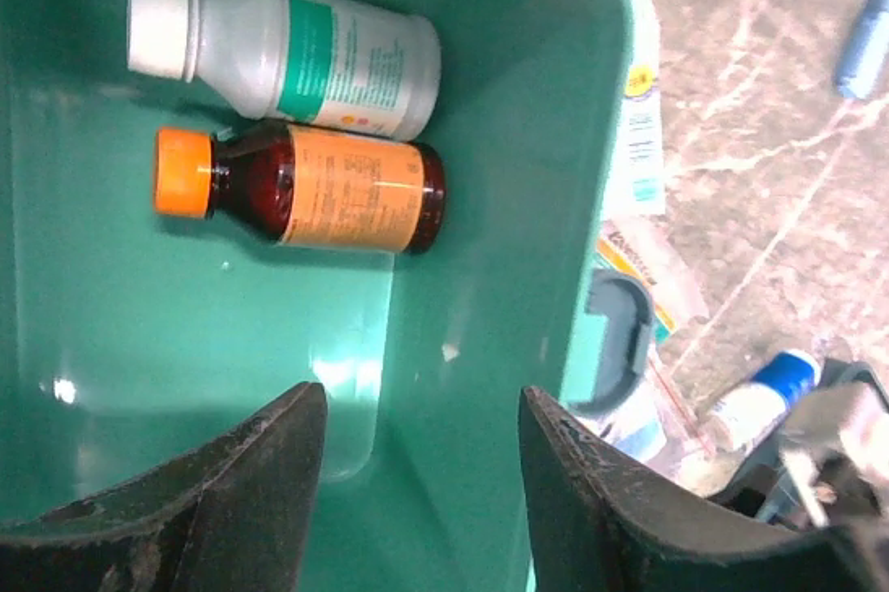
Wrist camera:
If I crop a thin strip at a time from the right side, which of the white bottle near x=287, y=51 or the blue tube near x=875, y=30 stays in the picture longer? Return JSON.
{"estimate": "the white bottle"}
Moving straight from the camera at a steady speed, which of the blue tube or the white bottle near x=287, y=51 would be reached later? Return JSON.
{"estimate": "the blue tube"}
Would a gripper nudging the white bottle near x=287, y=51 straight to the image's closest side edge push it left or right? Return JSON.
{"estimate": "left"}
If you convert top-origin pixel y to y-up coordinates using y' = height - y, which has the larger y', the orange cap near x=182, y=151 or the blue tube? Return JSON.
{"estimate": "the blue tube"}
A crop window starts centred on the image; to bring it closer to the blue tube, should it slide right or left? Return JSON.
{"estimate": "right"}
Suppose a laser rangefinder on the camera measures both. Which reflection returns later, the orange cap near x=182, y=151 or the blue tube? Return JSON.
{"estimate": "the blue tube"}
